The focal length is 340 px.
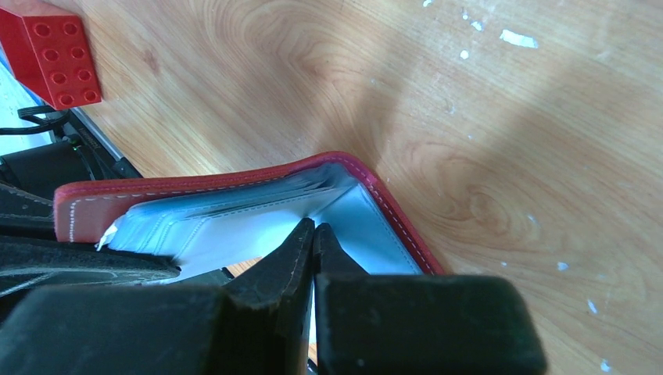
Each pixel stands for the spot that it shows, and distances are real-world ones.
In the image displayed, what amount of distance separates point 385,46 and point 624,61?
6.0cm

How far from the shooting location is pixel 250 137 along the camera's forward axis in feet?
0.553

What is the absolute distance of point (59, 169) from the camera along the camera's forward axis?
0.300 meters

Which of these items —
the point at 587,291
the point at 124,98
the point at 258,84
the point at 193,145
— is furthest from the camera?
the point at 124,98

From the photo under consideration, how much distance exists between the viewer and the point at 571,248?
9.4 cm

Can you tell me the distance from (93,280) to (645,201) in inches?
6.84

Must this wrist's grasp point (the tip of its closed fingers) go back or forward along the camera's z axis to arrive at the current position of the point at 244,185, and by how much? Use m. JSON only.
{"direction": "back", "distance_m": 0.031}

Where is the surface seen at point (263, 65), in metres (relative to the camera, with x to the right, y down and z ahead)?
(-0.027, -0.052, 0.143)

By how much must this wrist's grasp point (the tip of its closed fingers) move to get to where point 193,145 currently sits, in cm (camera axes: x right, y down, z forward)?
(-7.8, -4.3, 5.8)

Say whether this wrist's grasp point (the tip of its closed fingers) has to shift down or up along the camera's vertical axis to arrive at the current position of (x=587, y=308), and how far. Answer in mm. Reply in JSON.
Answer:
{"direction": "down", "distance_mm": 18}

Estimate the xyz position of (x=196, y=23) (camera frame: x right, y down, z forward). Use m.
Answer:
(-0.063, -0.078, 0.161)

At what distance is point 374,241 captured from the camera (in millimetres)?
136

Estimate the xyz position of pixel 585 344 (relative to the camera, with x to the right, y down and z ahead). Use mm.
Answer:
(79, 49, 102)

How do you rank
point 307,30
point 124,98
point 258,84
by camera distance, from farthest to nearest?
point 124,98 → point 258,84 → point 307,30

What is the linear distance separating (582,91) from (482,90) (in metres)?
0.023

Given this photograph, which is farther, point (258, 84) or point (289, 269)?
point (258, 84)

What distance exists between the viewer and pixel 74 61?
24.5 cm

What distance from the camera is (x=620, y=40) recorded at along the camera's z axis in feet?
0.237

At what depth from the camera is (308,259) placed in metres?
0.097

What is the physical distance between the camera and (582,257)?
93 mm

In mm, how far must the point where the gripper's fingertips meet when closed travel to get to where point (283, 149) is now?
38

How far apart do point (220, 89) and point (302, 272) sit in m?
0.118

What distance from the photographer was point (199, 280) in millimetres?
266

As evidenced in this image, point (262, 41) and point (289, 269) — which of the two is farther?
point (262, 41)

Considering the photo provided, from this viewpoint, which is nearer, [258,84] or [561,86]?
[561,86]

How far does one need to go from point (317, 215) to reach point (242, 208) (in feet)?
0.125

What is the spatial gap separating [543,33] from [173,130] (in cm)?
20.4
